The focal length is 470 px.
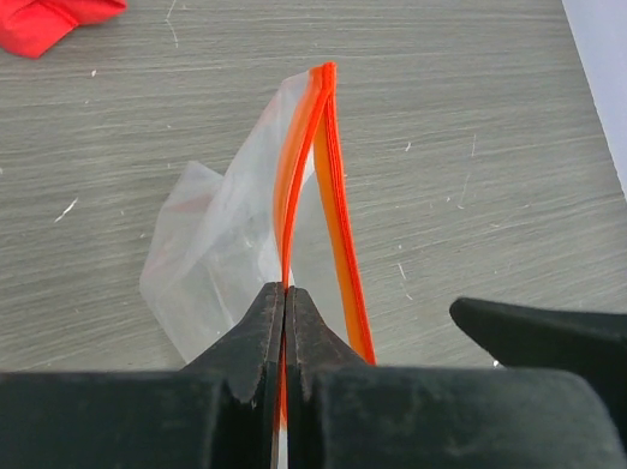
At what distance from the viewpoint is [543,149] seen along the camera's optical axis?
603 millimetres

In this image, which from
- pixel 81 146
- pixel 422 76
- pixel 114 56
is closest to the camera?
pixel 81 146

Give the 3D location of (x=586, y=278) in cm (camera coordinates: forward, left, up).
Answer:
(58.7, -33.3, -5.4)

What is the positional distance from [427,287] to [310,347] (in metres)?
0.41

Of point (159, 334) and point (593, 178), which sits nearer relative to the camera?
point (159, 334)

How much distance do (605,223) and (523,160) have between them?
0.15 m

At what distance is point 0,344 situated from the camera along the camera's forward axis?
0.33 m

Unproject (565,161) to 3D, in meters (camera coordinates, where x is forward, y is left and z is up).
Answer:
(0.615, -0.321, 0.093)

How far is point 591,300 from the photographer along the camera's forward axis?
0.58m

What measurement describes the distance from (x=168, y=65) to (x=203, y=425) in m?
0.44

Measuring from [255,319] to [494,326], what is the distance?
12.9 centimetres

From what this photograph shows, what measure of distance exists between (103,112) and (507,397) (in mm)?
421

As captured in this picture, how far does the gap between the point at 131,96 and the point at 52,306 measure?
189 millimetres

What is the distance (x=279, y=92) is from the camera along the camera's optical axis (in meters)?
0.46

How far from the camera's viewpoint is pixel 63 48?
0.39 metres

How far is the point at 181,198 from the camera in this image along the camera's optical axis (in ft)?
1.31

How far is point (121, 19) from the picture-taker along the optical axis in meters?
0.41

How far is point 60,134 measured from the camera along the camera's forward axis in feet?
1.22

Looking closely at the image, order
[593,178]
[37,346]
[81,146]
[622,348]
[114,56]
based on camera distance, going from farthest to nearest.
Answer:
[593,178] → [114,56] → [81,146] → [37,346] → [622,348]

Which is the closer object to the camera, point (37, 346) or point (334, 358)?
point (334, 358)

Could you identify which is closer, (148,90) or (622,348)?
(622,348)

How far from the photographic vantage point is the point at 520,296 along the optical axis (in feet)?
1.76

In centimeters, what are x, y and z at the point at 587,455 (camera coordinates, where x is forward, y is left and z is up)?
(3.2, -1.8, -1.5)
